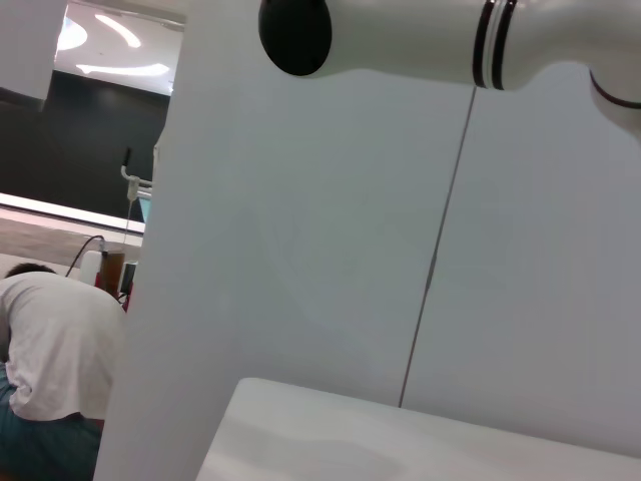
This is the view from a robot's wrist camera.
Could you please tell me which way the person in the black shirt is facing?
The person's shirt is actually white, and they are bent over with their back to the camera.
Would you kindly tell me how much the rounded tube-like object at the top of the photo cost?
I'm sorry, but I can't tell its price from a photo.
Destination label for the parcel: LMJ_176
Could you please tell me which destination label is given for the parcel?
The destination label given for the parcel is LMJ_176.
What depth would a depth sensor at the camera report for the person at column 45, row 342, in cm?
The camera is separated from the person at column 45, row 342 by 138 centimetres.
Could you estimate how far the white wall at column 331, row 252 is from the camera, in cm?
From the lens, the white wall at column 331, row 252 is about 77 centimetres away.
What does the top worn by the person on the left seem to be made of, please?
Soft fabric
